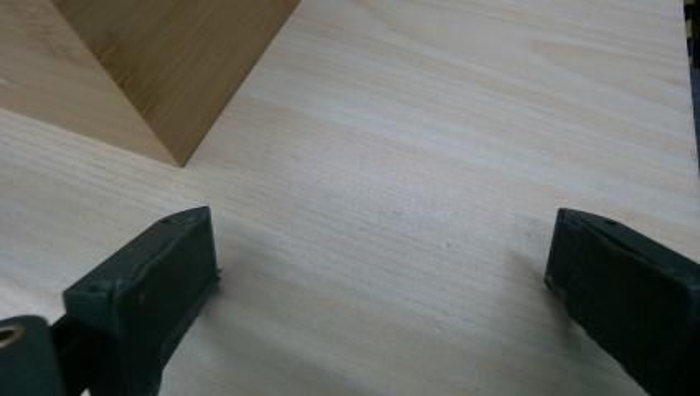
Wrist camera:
**how far away is the spot at pixel (438, 289) from the camera in this shot
No need to be exact. Tell me briefly.**
Estimated at 10 centimetres.

**how far apart the spot at pixel (149, 190) and the spot at pixel (606, 187)
No need to be exact. Answer in a sentence.**
I get 14 centimetres.

**How far back from the lens is the spot at pixel (606, 187)? No need to be exact. Tell me briefly.**
Looks like 11 centimetres.

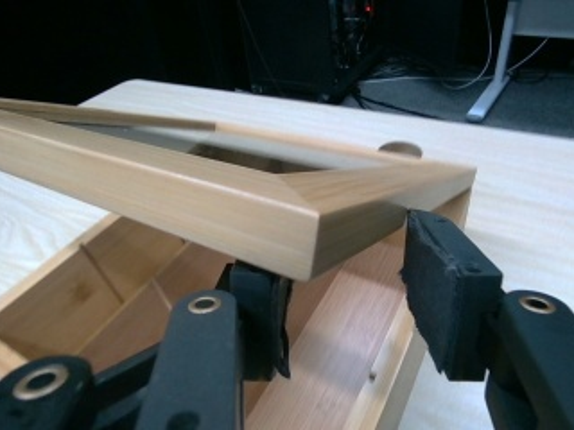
**how far away is the spot at pixel (323, 321) from the camera in this shot
No need to be exact. Tell me briefly.**
Estimated at 28 centimetres.

**how far apart the spot at pixel (54, 326) and the spot at pixel (323, 321)
No need to be exact. Answer in a sentence.**
I get 18 centimetres.

**How far back from the lens is the spot at pixel (54, 326)? No need to be exact. Tell me briefly.**
Looks like 27 centimetres.

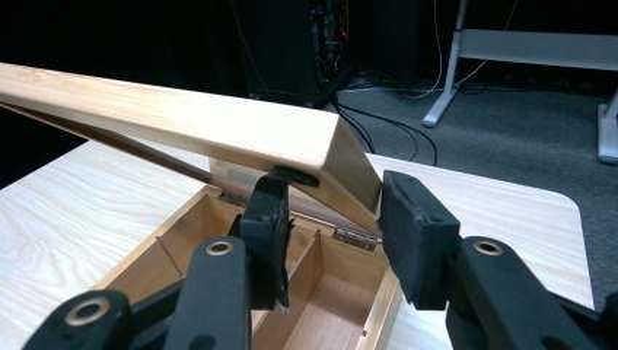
**how far away is the spot at pixel (130, 29) from the camera in this shot
No need to be exact. Tell me briefly.**
Estimated at 148 centimetres.

**how far apart the spot at pixel (220, 223) and the spot at pixel (225, 292)
No need to be exact. Answer in a sentence.**
I get 33 centimetres.

**How far back from the lens is the spot at pixel (535, 162)? No need to be exact. Tell me briefly.**
Looks like 141 centimetres.

